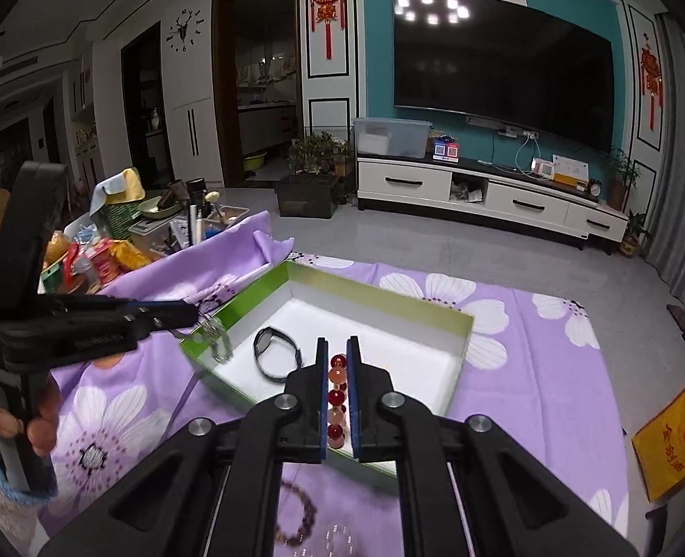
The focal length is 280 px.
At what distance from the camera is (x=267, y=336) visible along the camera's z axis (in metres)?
0.354

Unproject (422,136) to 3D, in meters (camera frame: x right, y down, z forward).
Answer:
(0.481, -0.844, 1.491)

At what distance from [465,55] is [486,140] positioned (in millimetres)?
622

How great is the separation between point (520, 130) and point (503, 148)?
196 mm

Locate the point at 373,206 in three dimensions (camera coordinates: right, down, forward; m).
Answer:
(0.210, -0.484, 1.860)

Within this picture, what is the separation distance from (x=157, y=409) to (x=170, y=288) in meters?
0.207

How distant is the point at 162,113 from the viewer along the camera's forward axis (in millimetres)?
2218

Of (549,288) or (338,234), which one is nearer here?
(549,288)

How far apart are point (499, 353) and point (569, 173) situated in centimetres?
195.2

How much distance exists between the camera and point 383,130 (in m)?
1.542

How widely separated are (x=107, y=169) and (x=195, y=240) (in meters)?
3.530

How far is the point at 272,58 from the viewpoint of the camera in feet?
9.731

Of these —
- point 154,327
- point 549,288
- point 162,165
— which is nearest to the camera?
point 154,327

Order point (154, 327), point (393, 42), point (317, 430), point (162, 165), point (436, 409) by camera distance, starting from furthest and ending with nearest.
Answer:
point (162, 165), point (393, 42), point (436, 409), point (154, 327), point (317, 430)

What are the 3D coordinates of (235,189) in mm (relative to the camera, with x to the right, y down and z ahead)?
(-1018, -843, 2460)

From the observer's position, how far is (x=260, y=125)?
2.858 m

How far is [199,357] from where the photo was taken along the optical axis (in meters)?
0.300

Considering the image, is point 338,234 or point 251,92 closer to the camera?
point 338,234

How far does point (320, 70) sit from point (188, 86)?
4.653 feet

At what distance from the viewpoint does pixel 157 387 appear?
27.7cm

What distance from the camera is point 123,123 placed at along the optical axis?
2.380m

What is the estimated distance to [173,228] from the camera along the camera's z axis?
464 mm

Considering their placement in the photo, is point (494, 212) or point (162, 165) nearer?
point (494, 212)
